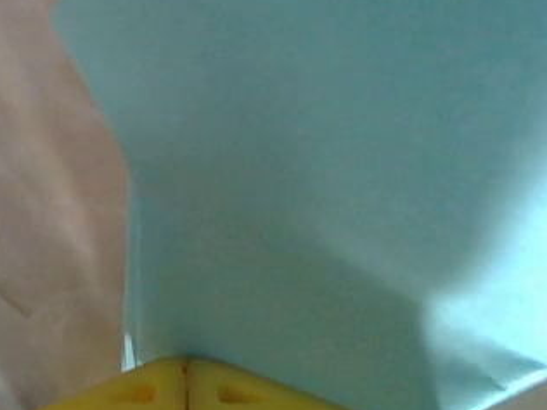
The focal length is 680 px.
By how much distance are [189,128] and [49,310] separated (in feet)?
0.190

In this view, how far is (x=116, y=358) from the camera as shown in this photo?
4.26 inches

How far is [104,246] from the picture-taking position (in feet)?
0.319

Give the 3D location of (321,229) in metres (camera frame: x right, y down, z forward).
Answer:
(0.005, 0.002, 0.069)

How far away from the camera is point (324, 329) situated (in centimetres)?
7.5

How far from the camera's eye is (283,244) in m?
0.073

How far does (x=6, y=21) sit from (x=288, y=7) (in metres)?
0.049

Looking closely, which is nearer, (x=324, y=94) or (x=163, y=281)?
(x=324, y=94)

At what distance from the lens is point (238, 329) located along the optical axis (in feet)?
0.271

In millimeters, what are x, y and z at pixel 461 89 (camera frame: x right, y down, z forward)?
(15, -9, 55)

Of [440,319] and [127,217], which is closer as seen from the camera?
[440,319]

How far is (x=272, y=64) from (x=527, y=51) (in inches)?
0.89

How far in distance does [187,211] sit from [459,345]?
3.2 cm

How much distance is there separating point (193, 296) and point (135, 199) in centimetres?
1.4

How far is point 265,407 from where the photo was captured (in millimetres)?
78

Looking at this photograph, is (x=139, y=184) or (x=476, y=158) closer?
(x=476, y=158)

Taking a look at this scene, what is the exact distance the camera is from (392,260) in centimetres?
6.6

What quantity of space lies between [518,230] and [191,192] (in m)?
0.035

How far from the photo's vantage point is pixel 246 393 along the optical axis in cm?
8.2

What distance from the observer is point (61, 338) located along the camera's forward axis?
0.384ft

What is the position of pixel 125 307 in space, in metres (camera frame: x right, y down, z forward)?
(-0.021, 0.015, 0.098)
